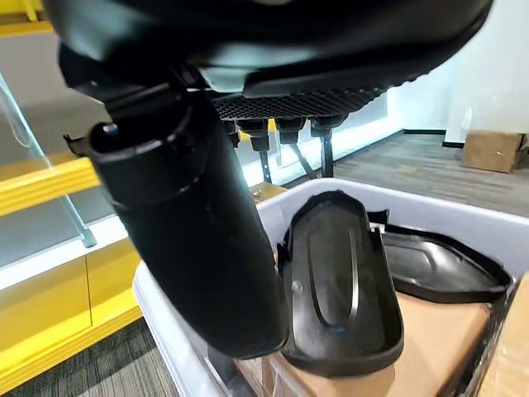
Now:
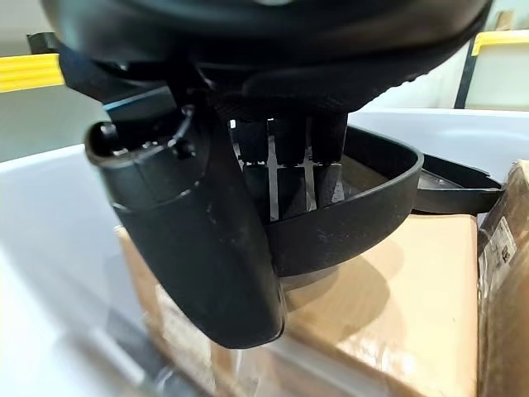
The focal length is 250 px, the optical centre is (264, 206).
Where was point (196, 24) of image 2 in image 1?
on the gripper
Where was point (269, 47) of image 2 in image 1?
on the gripper
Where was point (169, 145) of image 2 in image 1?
on the gripper
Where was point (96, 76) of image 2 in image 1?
on the gripper
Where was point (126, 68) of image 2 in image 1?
on the gripper
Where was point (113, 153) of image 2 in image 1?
on the gripper
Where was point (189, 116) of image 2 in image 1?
on the gripper
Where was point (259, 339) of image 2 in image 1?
on the gripper
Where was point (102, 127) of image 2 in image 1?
on the gripper
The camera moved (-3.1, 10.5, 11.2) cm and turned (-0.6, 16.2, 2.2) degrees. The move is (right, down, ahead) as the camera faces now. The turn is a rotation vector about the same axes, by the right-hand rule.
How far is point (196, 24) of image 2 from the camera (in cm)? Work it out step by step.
Match in image 1: it moves with the camera, so can't triangulate
Estimated depth ~ 4.2 cm
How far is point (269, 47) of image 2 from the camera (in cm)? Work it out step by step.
Match in image 1: it moves with the camera, so can't triangulate
Estimated depth ~ 4.6 cm
